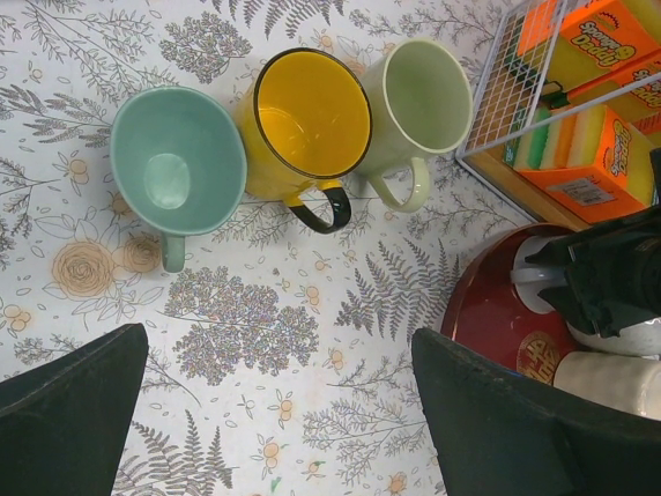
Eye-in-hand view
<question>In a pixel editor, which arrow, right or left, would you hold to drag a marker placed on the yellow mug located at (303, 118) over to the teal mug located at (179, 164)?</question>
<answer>left</answer>
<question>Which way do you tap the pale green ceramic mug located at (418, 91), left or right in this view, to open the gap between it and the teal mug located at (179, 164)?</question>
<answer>right</answer>
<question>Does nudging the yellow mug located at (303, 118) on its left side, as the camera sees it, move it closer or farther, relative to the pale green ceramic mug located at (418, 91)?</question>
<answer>closer</answer>
